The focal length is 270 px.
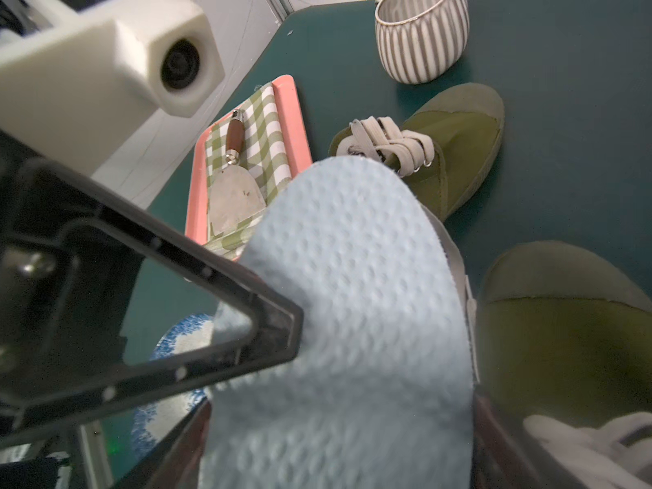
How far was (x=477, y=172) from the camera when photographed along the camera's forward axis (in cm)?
21.9

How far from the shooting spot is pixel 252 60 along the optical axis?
23.37 inches

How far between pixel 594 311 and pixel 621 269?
6.3 centimetres

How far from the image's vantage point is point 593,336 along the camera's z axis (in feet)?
0.480

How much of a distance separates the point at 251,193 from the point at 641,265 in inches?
14.67

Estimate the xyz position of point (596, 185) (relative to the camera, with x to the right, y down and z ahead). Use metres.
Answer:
(0.216, -0.044, 0.209)

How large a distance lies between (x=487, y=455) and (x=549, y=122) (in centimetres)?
29.0

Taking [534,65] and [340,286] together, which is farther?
[534,65]

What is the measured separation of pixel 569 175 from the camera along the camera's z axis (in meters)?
0.222

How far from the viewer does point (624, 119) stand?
219 millimetres

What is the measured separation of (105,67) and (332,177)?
0.273ft

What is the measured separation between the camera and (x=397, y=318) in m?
0.081

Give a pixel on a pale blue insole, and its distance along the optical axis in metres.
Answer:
[348,261], 0.085 metres

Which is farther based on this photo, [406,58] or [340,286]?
[406,58]

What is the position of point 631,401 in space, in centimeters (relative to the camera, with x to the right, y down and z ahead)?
(15.0, 7.2, 12.9)

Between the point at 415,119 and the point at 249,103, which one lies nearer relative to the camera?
the point at 415,119

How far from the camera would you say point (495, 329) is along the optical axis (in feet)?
0.557

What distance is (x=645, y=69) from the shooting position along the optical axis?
22.7 cm
